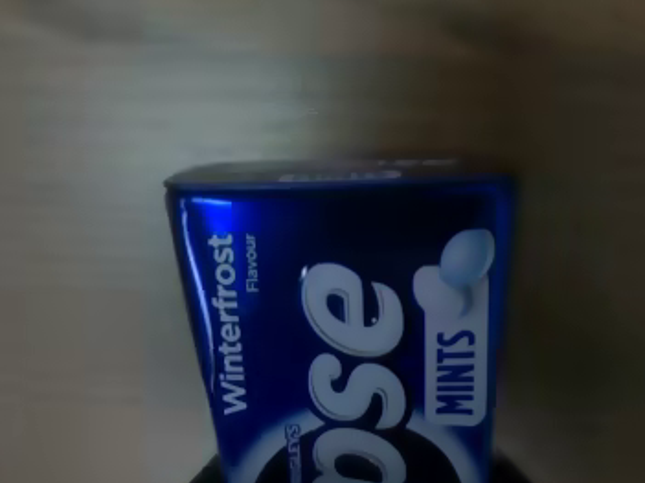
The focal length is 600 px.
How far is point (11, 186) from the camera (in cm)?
12.9
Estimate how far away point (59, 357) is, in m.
0.138
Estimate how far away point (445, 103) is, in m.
0.125
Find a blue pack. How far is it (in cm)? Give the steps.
Pixel: (344, 256)
Edge pixels: (204, 379), (493, 379)
Apparent size = 493 − 204 = 289 px
True size ≈ 3.2 cm
Distance = focal length × true size / apparent size = 600 × 3.2 / 289 = 6.6 cm
